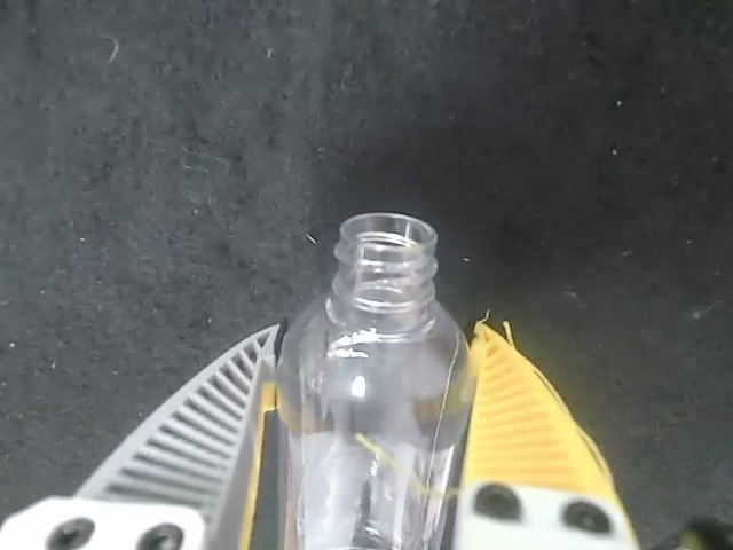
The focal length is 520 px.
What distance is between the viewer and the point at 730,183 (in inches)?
5.57

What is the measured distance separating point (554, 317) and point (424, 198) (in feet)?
0.185

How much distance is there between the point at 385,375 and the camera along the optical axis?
110 millimetres

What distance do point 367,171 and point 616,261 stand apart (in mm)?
77

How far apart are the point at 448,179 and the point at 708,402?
11.9cm

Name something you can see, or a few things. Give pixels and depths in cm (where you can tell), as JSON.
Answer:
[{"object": "black bench", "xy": [136, 138], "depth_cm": 13.8}, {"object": "clear open-necked bottle", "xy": [383, 269]}]

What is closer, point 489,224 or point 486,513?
point 486,513

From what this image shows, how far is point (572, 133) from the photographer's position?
13.6 centimetres

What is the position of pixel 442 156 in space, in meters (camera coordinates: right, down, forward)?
(0.024, -0.030, 0.139)

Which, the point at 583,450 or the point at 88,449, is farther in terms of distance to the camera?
the point at 88,449

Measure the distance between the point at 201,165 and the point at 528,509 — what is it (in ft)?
0.368

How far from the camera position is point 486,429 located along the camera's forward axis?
10.2cm

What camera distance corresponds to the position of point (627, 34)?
126 millimetres

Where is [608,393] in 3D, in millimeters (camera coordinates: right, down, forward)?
(84, 41, 171)

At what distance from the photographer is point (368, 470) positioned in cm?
11.0

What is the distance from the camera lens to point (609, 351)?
0.540 ft

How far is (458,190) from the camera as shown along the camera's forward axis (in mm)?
143

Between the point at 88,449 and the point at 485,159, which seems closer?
the point at 485,159
